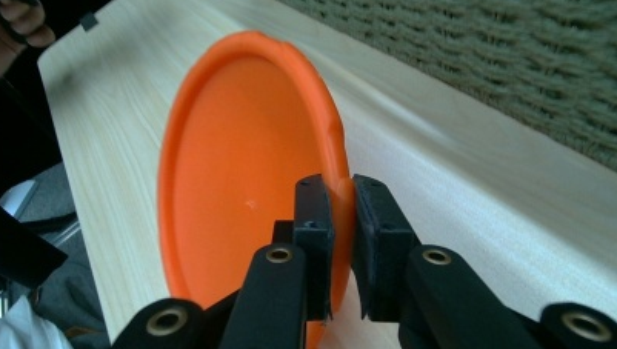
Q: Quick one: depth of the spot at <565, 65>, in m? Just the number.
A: 0.135
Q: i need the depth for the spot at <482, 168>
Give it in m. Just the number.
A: 0.171
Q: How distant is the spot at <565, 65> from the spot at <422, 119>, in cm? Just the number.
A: 7.4
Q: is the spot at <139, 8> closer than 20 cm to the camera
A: no
